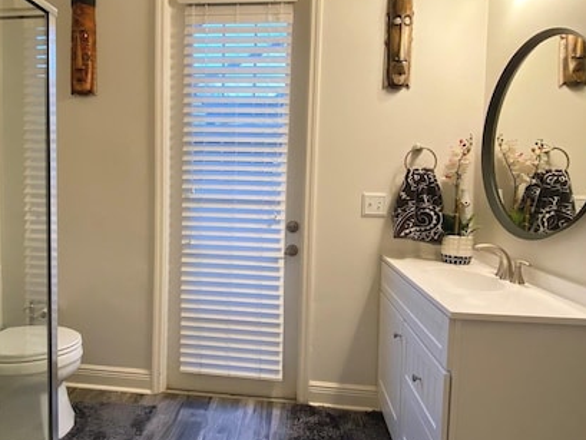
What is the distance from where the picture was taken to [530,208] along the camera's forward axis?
162 cm

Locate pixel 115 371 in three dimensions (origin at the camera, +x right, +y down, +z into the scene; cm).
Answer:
(-100, 84, 213)

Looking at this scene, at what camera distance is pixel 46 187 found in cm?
136

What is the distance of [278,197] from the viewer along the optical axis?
2038mm

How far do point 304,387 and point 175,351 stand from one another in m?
0.73

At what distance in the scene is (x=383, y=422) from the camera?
6.56 feet

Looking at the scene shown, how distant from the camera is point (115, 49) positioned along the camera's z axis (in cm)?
197

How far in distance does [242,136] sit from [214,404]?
55.7 inches

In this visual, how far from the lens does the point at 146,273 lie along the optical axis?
2.09m

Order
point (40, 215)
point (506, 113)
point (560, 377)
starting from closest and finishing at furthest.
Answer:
point (560, 377), point (40, 215), point (506, 113)

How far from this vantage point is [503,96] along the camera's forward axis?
1819 mm

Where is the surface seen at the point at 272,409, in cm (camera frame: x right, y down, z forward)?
(-12, 98, 206)

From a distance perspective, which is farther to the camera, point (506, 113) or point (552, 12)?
point (506, 113)

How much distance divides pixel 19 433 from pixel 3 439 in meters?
0.06

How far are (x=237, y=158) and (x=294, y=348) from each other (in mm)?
1065

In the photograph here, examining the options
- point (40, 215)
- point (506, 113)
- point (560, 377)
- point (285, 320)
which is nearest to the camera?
point (560, 377)

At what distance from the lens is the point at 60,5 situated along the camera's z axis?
6.41 feet

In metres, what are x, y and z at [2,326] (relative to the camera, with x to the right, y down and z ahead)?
(-1.26, 0.45, 1.59)

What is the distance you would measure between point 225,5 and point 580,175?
172cm

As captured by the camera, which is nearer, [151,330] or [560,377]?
[560,377]

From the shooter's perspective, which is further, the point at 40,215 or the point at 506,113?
the point at 506,113

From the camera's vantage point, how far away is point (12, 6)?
1420mm

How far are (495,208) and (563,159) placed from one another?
42cm
